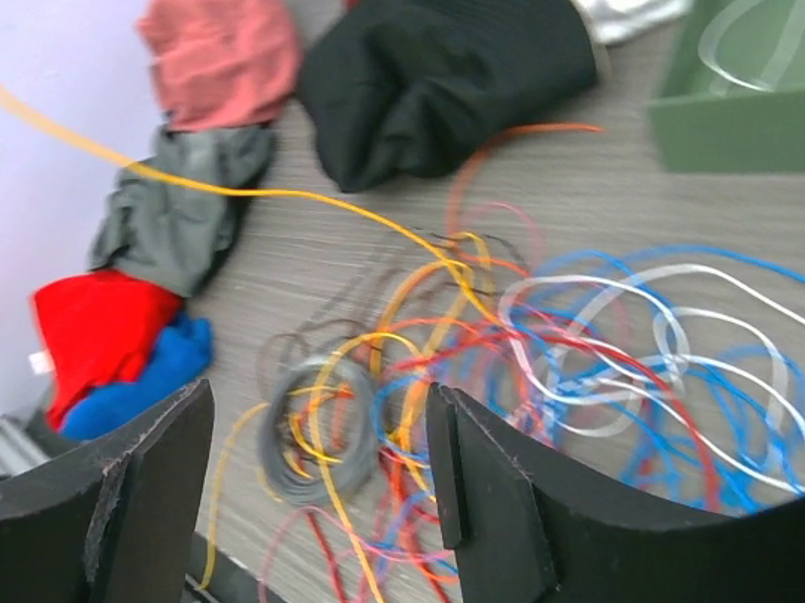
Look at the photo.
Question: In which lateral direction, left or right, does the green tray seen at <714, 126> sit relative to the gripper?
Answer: I'd say right.

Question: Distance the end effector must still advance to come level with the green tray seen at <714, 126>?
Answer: It's 8.3in.

